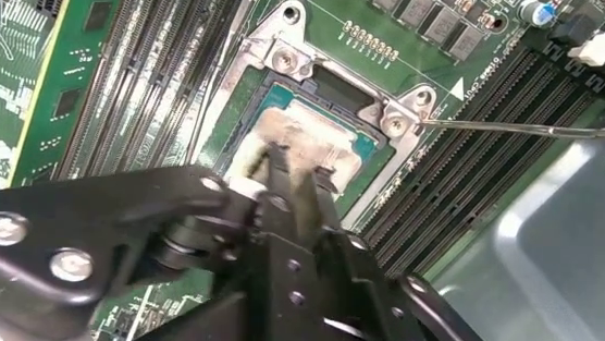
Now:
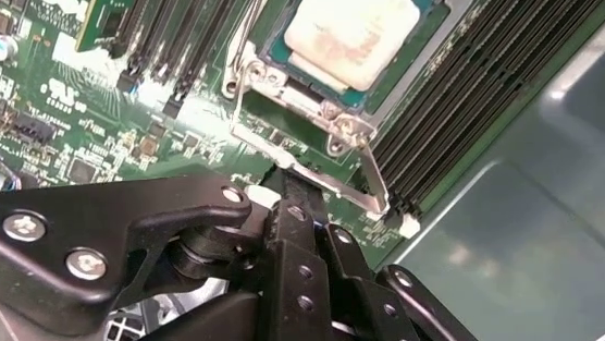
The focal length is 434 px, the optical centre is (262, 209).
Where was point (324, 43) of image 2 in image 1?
hidden
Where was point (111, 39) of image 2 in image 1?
hidden
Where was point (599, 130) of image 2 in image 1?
[547, 284]
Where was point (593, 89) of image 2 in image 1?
[545, 232]
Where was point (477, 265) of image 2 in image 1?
out of view
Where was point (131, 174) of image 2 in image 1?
hidden
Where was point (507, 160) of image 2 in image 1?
[462, 289]
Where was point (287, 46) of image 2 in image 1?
hidden
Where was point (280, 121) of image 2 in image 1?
hidden
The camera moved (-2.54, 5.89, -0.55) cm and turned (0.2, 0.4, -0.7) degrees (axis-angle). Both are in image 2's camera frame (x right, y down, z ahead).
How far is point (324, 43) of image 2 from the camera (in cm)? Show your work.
Match in image 1: hidden, so can't triangulate
Depth by eye: about 17.2 cm
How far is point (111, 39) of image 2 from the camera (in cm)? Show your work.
Match in image 1: hidden, so can't triangulate
Depth by eye: about 16.7 cm
